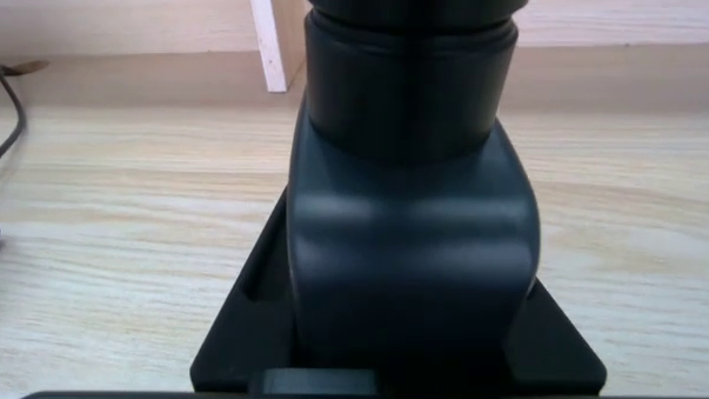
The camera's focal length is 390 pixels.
The difference in camera distance, pixel (228,104) minus pixel (100,277), is 145 mm.
The difference in camera distance, pixel (1,24) minus the dark bottle seen at (408,260), is 416 mm.
The difference in camera distance, pixel (89,383) minus pixel (353,201), is 102 mm.
The difference in camera distance, pixel (178,296) minus pixel (345,181), is 131 mm.
From pixel (89,383) to pixel (345,181) it is 172 mm.
